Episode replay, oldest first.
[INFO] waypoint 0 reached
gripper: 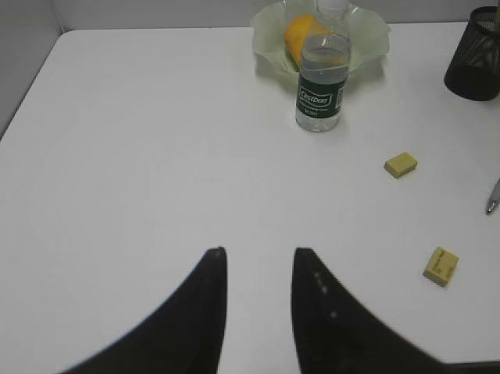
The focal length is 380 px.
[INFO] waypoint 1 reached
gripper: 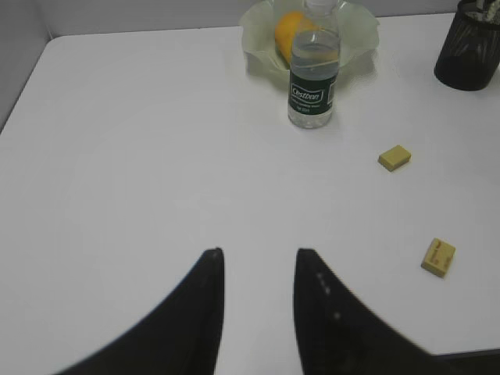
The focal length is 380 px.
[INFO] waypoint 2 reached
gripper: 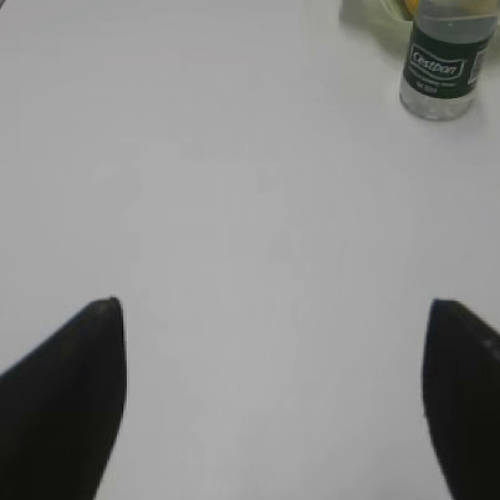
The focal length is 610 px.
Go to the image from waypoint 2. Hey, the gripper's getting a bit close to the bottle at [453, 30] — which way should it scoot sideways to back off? left
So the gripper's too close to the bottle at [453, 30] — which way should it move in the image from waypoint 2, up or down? down
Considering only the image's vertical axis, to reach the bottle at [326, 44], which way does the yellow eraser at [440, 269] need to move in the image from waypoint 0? up
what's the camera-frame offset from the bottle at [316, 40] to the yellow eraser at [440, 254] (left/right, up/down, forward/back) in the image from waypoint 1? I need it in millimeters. right 107 millimeters / down 222 millimeters / back 57 millimeters
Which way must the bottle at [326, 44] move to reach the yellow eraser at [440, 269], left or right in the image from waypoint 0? right
